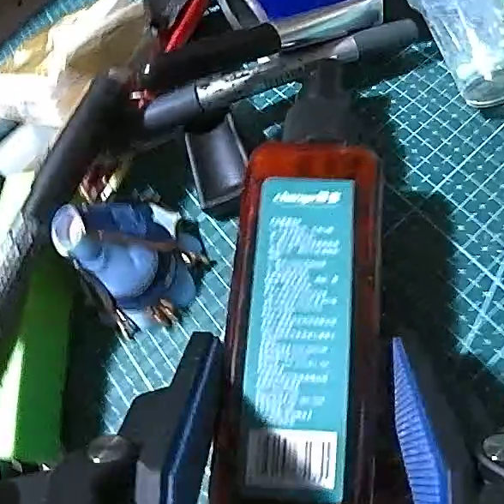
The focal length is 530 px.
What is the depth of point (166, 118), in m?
0.164
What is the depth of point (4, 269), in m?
0.140
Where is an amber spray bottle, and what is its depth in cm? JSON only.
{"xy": [301, 388], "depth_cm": 10.7}
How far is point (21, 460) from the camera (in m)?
0.131
